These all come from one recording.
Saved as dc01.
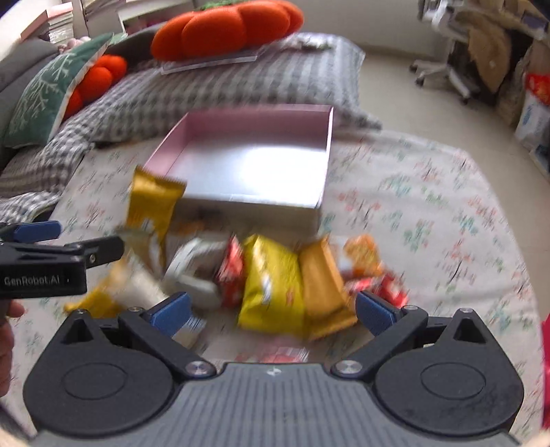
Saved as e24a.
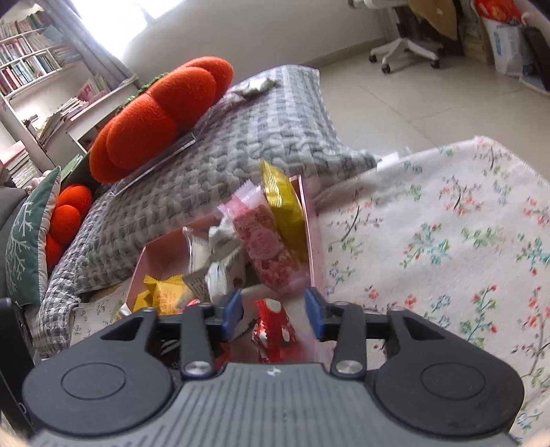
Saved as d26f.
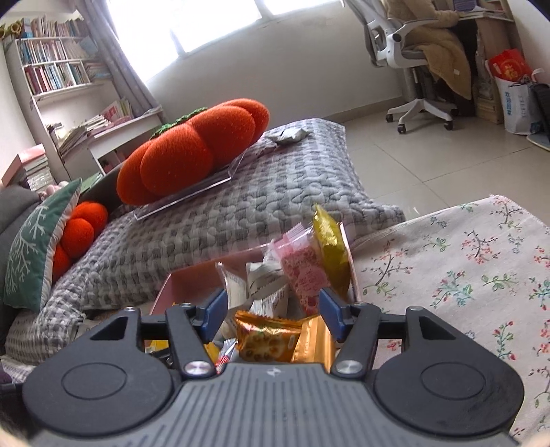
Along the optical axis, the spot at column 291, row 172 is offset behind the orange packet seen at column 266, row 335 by 22.5 cm.
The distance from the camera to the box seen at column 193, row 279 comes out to 34.5 cm.
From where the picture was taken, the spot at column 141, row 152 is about 44.5 cm away.
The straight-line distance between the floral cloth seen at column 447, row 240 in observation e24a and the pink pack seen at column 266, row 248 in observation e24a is 16.3 cm.
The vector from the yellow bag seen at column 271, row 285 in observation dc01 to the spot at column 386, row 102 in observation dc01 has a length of 128.6 cm.
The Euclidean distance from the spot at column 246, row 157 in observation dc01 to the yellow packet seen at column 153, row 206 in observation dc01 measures 17.0 cm.
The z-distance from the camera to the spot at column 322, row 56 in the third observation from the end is 48.4 cm.
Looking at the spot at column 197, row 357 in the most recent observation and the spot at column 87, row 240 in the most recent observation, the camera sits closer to the spot at column 197, row 357 in the most recent observation.
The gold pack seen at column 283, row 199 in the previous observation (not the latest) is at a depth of 20.3 cm.
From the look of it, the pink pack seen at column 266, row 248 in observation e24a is 21.8 cm from the camera.
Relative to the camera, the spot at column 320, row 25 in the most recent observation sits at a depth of 153.4 cm.
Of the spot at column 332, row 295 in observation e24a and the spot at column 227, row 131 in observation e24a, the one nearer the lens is the spot at column 332, row 295 in observation e24a.
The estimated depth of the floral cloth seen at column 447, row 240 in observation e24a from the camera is 19.0 cm.
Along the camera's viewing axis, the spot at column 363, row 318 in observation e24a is 8.3 cm out.
